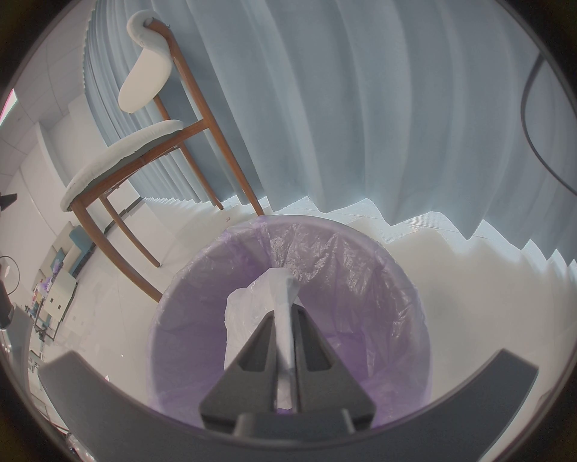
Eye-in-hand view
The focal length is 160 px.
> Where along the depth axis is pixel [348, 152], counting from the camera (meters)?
0.361 m
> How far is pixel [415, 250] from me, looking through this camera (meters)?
0.337 m
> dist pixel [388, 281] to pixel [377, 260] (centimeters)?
1.7 cm
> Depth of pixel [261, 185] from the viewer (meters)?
0.542 m
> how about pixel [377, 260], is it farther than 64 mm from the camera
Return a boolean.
true
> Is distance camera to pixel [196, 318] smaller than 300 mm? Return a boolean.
true
